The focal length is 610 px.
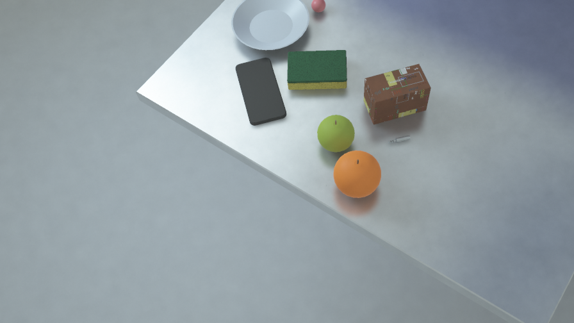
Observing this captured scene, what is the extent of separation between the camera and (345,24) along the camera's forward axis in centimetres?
118.8

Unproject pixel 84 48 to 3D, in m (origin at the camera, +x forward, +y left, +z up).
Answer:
(2.303, 0.766, 0.427)

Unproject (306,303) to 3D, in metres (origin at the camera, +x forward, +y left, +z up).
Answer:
(1.756, -0.056, -0.409)

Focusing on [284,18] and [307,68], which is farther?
[284,18]

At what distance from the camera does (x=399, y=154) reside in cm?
103.7

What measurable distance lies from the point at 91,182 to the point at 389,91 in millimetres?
1296

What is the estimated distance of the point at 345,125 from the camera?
100.8cm

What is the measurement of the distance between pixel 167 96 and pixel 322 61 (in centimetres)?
29.5

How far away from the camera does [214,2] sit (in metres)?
2.368

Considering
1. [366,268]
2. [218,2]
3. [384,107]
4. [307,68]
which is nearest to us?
[384,107]

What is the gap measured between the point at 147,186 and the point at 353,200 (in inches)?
44.73

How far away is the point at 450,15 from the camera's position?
1.179 metres

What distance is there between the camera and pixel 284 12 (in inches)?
47.66

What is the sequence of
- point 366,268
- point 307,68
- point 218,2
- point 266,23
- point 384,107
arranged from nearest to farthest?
point 384,107
point 307,68
point 266,23
point 366,268
point 218,2

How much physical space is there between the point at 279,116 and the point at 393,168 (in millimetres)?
221

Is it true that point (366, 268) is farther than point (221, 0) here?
No

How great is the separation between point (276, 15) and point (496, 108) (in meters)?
0.457

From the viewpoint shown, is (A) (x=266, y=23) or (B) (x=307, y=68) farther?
(A) (x=266, y=23)

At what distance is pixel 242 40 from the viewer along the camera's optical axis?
3.804 ft

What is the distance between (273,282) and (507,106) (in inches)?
37.63

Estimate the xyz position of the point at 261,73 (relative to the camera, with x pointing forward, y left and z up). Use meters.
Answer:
(1.135, 0.048, 0.164)

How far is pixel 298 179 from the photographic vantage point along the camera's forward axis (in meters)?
1.028

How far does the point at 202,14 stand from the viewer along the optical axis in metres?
2.341
